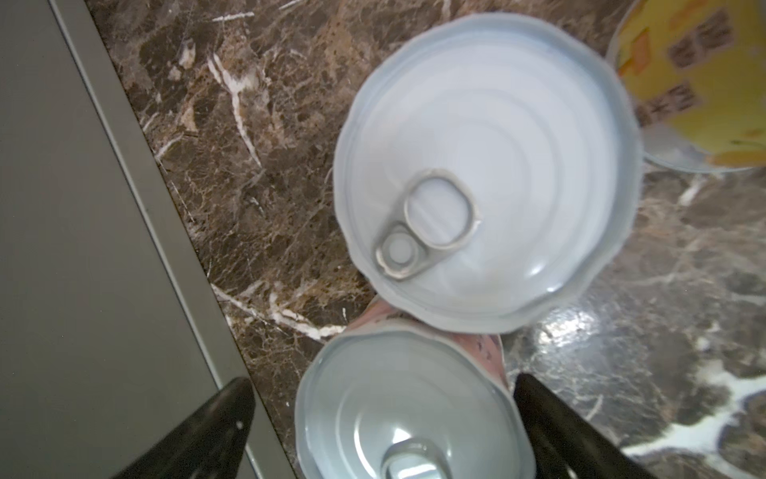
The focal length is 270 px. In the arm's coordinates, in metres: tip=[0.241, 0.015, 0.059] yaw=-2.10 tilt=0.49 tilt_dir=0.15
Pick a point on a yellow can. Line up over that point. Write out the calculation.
Yellow can: pixel (687, 50)
Where the gripper would land: (410, 329)
Offset right in the picture ≈ 0.081 m
Offset up in the picture ≈ 0.099 m
Picture right, in the arm's axes = (cos(yaw), sin(yaw)) = (cos(-2.10), sin(-2.10)) = (-0.505, -0.863)
Picture up, in the arm's axes = (-sin(yaw), cos(yaw)) = (0.863, -0.505)
Move = offset right · picture right + offset up · picture up = 0.081 · (-0.505, -0.863) + 0.099 · (0.863, -0.505) = (0.045, -0.120) m
Goal = tip + move = (0.241, 0.015) + (0.045, -0.120) = (0.286, -0.105) m
Distance to move = √(0.045² + (-0.120)²) = 0.128 m
Lined up before moving (within 0.02 m)? 0.128 ≥ 0.02, so no
